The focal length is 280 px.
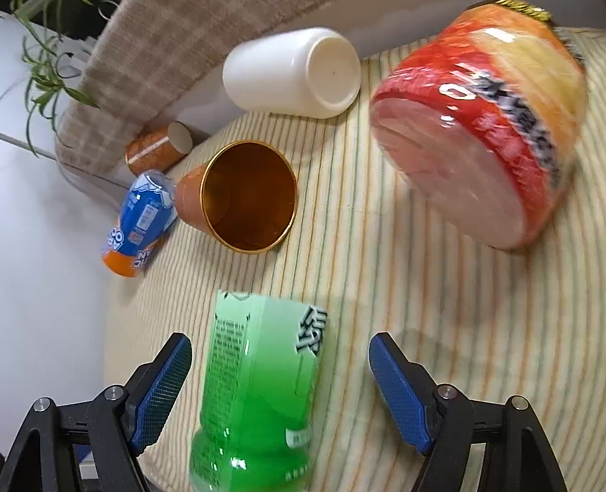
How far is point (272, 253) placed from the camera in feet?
0.64

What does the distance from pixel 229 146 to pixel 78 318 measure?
48.3 cm

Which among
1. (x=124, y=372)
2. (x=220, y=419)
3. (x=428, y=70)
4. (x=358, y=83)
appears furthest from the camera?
(x=124, y=372)

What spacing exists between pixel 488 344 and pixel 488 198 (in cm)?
7.0

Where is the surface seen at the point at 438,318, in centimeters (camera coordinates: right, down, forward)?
(6.6, 3.4, 12.0)

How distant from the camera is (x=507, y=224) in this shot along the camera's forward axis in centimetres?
7.5

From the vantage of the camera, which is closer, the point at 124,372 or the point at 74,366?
the point at 124,372

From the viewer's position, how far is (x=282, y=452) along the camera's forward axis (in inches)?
3.92

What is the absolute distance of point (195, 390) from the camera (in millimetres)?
200

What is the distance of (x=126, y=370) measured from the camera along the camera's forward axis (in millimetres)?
287

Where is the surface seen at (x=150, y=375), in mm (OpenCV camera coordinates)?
(-51, 44, 76)

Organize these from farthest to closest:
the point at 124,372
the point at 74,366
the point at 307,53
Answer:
the point at 74,366
the point at 124,372
the point at 307,53

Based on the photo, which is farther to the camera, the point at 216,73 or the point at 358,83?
the point at 216,73

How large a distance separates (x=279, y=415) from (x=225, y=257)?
147 millimetres

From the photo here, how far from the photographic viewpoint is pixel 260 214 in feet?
0.68

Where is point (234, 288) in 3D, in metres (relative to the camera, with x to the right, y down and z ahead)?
(-0.052, 0.032, 0.207)

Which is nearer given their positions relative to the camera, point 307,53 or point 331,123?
point 307,53

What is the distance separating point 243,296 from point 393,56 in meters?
0.22

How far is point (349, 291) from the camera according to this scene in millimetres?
152

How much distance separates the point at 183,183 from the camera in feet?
0.62

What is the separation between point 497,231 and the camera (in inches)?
3.38

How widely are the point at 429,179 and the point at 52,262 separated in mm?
571

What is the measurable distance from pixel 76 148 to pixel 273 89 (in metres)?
0.41
